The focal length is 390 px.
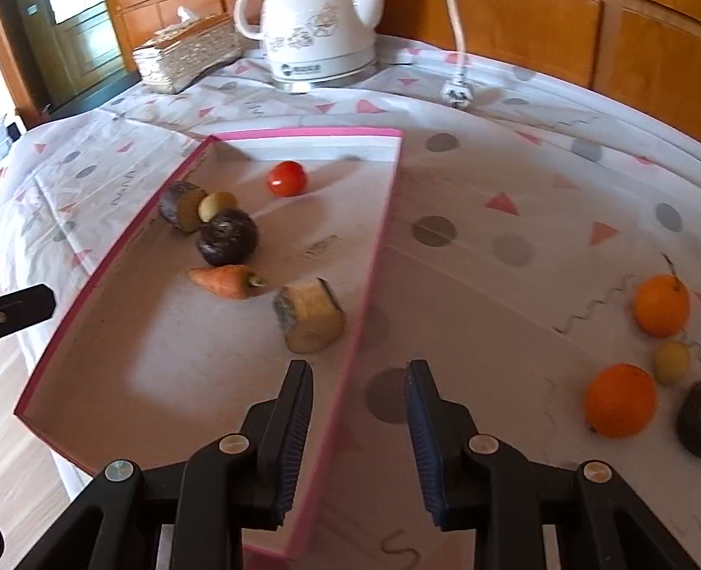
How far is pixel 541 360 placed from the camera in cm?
18.8

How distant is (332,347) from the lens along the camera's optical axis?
0.202 m

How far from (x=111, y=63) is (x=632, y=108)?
4509 mm

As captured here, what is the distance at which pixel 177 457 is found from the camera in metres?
0.168

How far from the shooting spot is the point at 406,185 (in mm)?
288

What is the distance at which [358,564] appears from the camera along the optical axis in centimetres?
13.3

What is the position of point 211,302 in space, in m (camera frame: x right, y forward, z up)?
(-0.087, 0.231, -0.012)

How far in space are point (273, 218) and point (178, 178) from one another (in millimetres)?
102

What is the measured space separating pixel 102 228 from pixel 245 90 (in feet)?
0.962

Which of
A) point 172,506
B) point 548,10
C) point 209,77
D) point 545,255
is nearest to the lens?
point 172,506

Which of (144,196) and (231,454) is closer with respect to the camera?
(231,454)

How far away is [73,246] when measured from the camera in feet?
0.967

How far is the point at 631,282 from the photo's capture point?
213mm

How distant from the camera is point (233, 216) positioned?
0.799 feet

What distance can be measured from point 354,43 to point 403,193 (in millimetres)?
259

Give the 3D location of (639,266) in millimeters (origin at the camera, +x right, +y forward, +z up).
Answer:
(206, 220, 11)

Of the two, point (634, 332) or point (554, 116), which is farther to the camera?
point (554, 116)

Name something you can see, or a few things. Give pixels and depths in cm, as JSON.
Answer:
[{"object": "tomato", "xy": [286, 179], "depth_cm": 27.5}]
